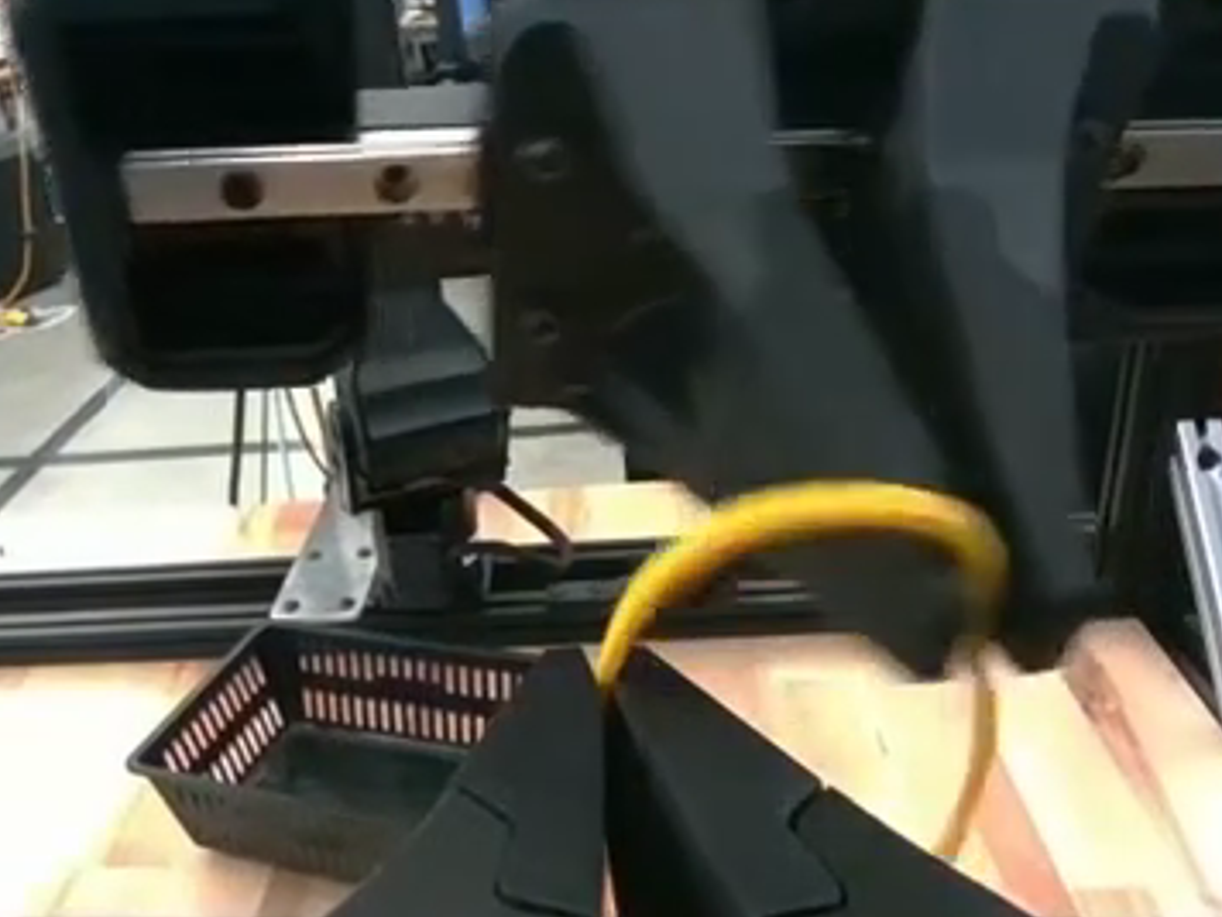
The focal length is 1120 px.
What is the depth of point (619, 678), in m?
0.099
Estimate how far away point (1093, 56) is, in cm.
12.5
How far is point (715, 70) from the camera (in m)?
0.121
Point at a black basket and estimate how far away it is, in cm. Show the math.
Position in the image: (303, 757)
Opposite edges: (216, 847), (420, 643)
Apparent size = √((420 − 216)² + (847 − 643)²) = 288 px
Physical size ≈ 12.1 cm
Distance from the camera = focal length × physical size ÷ apparent size = 1120 × 12.1 ÷ 288 = 47.1 cm
